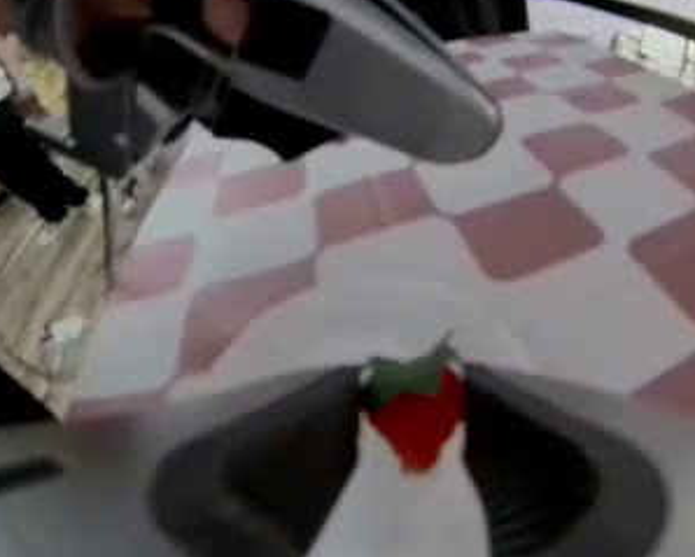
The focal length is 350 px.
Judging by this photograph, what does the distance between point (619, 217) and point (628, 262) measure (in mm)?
39

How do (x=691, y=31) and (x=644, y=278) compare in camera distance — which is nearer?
(x=644, y=278)

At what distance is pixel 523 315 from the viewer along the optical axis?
0.560 feet

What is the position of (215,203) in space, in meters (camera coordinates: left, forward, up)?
(0.119, 0.306, 0.063)

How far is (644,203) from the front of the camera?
0.184 metres

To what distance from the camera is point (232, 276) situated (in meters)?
0.243

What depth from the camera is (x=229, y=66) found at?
0.085 m

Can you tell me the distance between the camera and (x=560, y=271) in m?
0.178

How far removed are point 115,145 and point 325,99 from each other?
0.278 feet

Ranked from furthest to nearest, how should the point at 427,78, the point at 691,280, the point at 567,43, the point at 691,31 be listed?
the point at 567,43 > the point at 691,31 > the point at 691,280 > the point at 427,78

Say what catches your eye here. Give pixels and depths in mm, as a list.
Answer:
- round white plate (318,313): 194 mm

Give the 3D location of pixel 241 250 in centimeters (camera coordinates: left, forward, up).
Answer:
(7.8, 25.8, 1.9)

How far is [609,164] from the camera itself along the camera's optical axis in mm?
214

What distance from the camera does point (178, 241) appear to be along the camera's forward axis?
0.284 m

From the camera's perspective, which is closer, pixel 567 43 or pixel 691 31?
pixel 691 31

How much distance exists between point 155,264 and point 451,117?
0.262 m

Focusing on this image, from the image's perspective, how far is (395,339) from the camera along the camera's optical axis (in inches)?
6.93

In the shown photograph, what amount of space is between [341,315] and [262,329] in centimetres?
4.4
